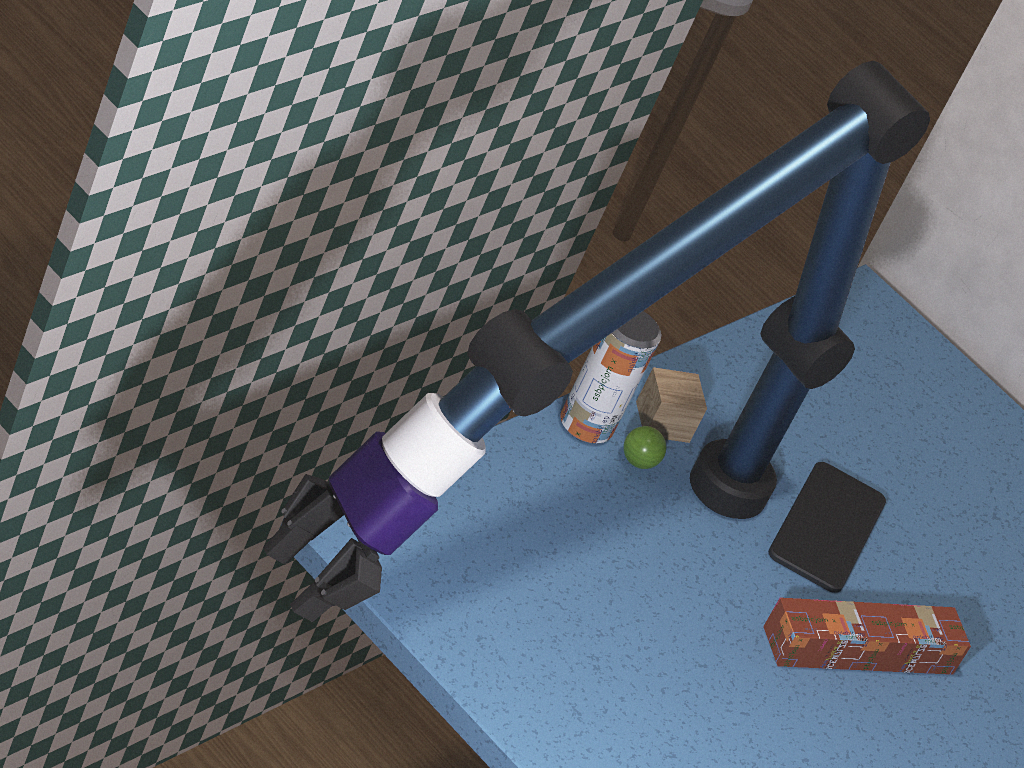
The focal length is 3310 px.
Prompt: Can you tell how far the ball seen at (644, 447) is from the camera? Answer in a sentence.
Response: The camera is 3.04 metres from the ball seen at (644, 447).

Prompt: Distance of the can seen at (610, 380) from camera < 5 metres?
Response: yes

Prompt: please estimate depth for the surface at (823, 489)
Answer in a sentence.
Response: The camera is 3.12 metres from the surface at (823, 489).

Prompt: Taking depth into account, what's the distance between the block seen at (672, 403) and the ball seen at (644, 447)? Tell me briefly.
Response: Looks like 0.06 metres.

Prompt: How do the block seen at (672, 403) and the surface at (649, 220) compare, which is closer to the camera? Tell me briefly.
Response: The block seen at (672, 403), it seems.

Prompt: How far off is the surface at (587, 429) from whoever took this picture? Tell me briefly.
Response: Looks like 3.05 metres.

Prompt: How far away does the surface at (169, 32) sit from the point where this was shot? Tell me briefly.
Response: Looks like 2.82 metres.

